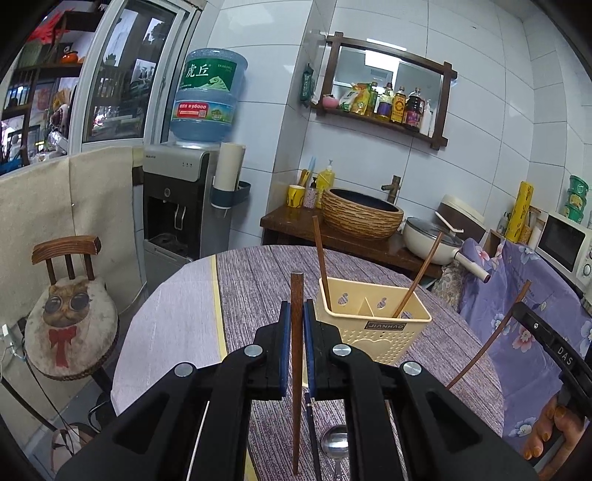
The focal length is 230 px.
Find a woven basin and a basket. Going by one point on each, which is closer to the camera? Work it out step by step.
Woven basin: pixel (362, 216), depth ≈ 85.0 cm
Basket: pixel (383, 336), depth ≈ 24.1 cm
Depths: 24.1 < 85.0
Closer to the camera: basket
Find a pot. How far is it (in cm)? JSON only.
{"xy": [420, 234], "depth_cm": 80.5}
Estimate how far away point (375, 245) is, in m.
0.89
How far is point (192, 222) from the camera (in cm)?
77.3
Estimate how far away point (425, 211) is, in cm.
115.7
